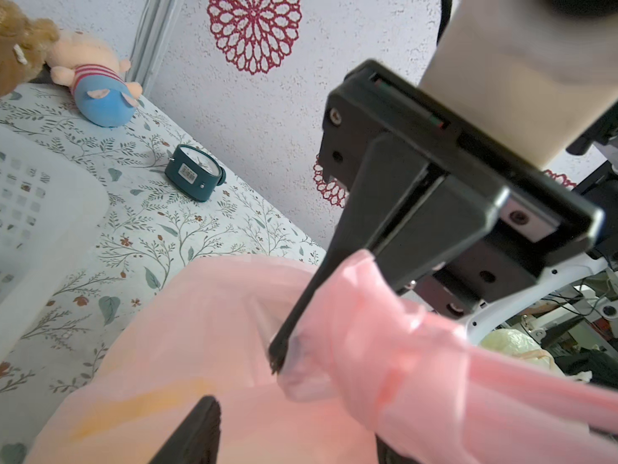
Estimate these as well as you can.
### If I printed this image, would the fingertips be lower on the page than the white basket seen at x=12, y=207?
yes

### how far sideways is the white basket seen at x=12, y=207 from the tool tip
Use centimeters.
24.6 left

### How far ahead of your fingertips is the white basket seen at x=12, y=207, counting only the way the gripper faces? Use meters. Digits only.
0.164

